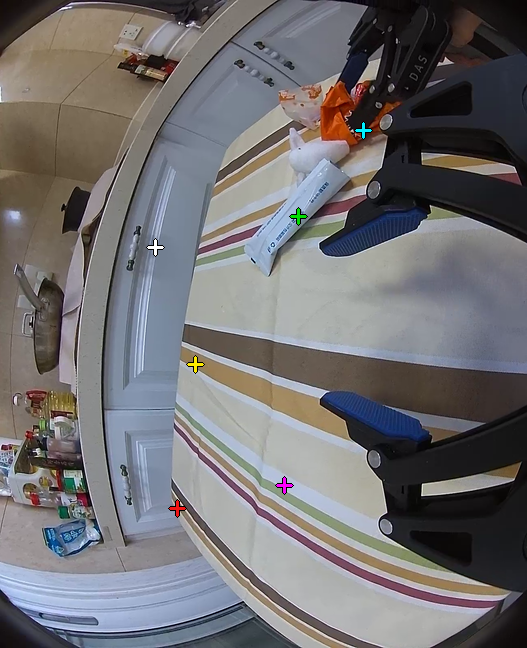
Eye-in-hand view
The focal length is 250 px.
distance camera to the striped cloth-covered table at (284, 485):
19.7 cm
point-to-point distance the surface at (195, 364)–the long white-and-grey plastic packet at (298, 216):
25.2 cm
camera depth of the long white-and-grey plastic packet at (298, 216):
19.8 cm
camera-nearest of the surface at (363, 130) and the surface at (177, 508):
the surface at (363, 130)
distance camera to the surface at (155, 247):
57.8 cm
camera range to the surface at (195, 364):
35.4 cm
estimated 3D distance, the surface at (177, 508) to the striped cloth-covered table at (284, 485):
35.5 cm
